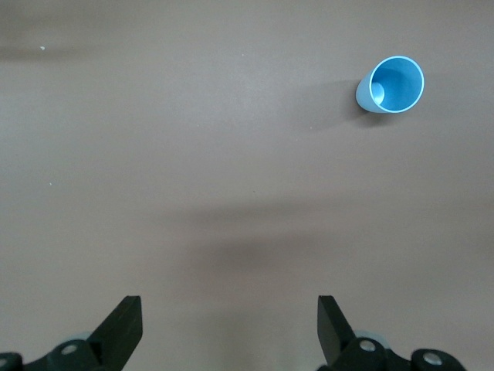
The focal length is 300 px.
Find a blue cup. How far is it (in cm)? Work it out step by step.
Location: (391, 88)
Edges: (390, 57), (390, 112)
Size in the image = 112 - 57 = 55 px
Actual size ≈ 9.1 cm
Depth = focal length * actual size / size in the image = 300 * 9.1 / 55 = 49.6 cm
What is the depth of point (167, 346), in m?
0.63
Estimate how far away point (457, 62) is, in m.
0.52
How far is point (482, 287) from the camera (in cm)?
59.0
